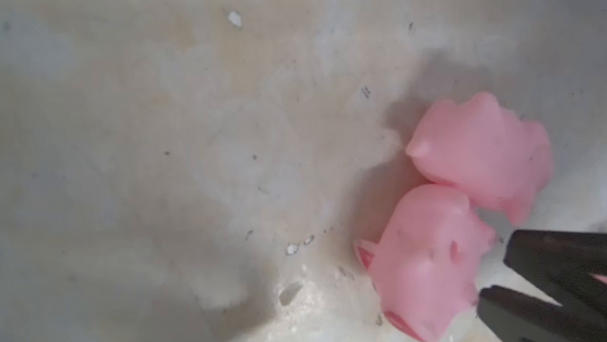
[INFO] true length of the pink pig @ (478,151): 4.1 centimetres
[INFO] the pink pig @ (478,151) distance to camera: 10.1 centimetres
